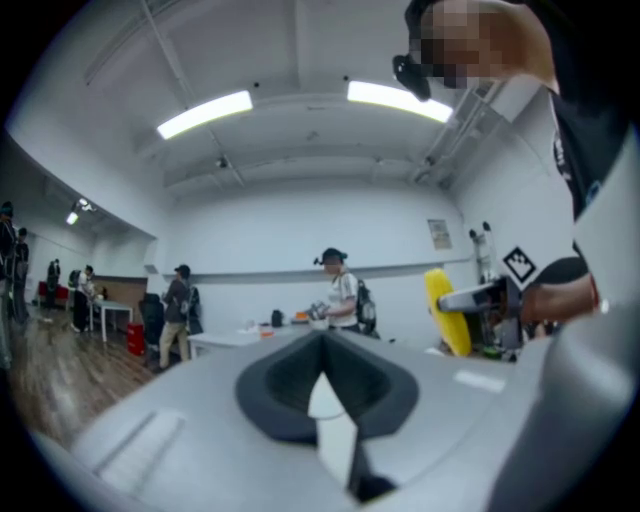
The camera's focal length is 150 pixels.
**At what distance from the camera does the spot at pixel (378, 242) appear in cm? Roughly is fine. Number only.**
222

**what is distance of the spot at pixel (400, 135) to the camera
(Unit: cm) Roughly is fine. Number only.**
192

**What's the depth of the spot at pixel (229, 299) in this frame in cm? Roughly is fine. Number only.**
205

